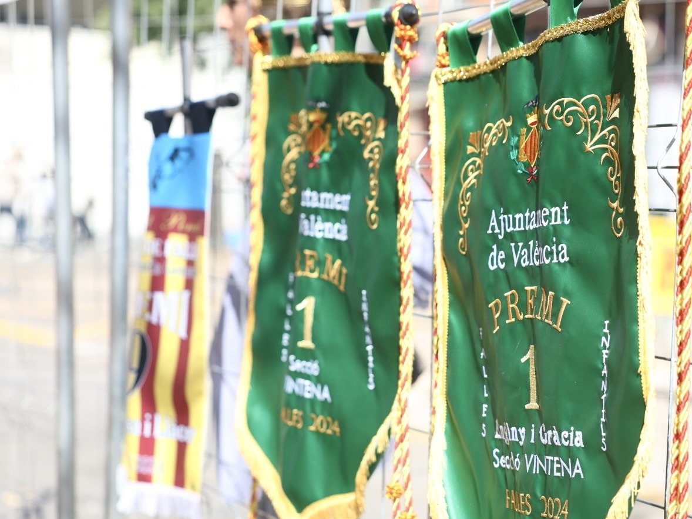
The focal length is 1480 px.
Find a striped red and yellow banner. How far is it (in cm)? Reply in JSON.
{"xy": [170, 340], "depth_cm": 210.9}
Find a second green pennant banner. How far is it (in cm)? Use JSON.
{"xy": [322, 278], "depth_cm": 176.3}
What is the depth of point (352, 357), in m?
1.732
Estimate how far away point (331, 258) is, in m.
1.751
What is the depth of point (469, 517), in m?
1.569
